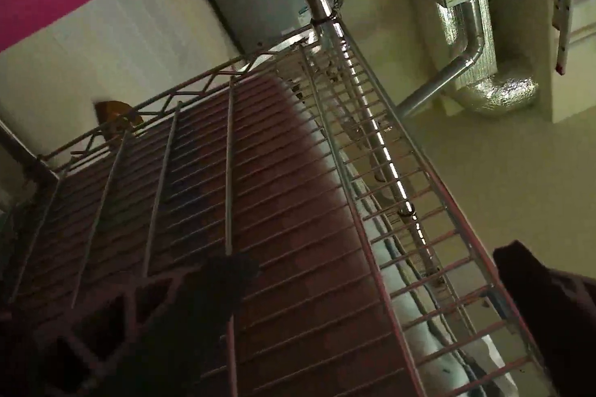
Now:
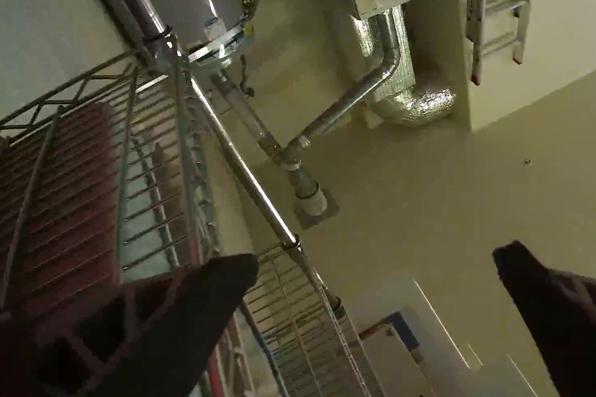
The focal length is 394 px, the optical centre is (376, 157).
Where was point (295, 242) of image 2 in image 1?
[412, 211]
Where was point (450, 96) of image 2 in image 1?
[532, 85]
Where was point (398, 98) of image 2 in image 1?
[478, 86]
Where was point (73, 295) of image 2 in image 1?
[312, 222]
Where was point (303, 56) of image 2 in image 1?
[385, 43]
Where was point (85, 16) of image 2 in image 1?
[190, 3]
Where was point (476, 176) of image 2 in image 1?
[556, 167]
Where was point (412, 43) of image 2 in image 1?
[496, 31]
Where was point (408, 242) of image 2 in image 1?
[484, 230]
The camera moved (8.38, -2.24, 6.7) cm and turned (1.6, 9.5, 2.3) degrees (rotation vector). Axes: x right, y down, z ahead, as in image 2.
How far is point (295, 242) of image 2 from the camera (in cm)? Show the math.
Match in image 1: (412, 211)
Lens distortion: small
With the camera's turn undone = (412, 211) rotated by (-1.6, -9.5, -2.3) degrees = (349, 222)
Shift in x = 349 - 295 = 54 px
Pixels from centre = 349 - 376 = -27 px
Depth = (focal length * move right - pixels from centre * move ahead) / shift = (394 * 8.38 - (-27) * 6.7) / 54 = (3301.72 - (-180.9)) / 54 = 3482.62 / 54 = 64.5 cm
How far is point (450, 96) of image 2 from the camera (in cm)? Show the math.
Match in image 1: (532, 85)
Lens distortion: small
With the camera's turn undone = (532, 85) rotated by (-1.6, -9.5, -2.3) degrees = (457, 95)
Shift in x = 457 - 450 = 7 px, too small to triangulate
Depth ≈ 290.5 cm
